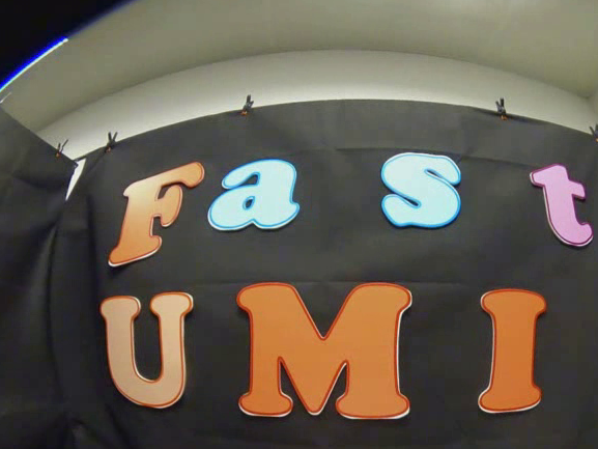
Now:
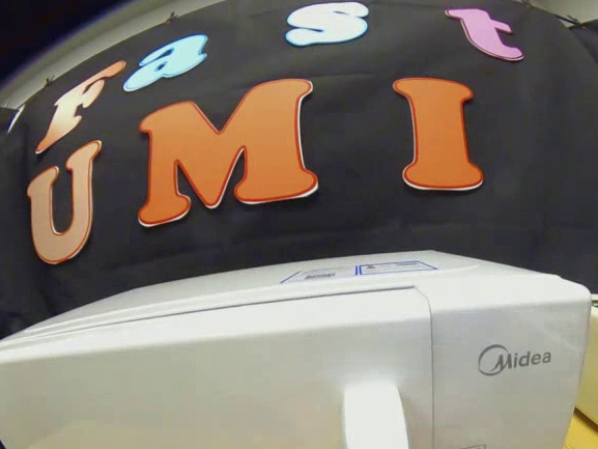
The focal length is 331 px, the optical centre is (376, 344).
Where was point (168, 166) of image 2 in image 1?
[271, 360]
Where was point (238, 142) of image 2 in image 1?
[341, 354]
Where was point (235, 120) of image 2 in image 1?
[338, 327]
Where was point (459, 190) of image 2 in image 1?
[520, 410]
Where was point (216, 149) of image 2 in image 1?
[319, 356]
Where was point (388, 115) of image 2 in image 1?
[473, 340]
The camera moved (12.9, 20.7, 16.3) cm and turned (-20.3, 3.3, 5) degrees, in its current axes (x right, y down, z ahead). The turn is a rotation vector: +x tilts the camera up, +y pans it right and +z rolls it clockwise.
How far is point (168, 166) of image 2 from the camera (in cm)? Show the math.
In image 1: (271, 360)
Lens distortion: too large to triangulate
Estimated depth ≈ 44.1 cm
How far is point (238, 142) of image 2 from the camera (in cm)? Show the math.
In image 1: (341, 354)
Lens distortion: too large to triangulate
Estimated depth ≈ 44.5 cm
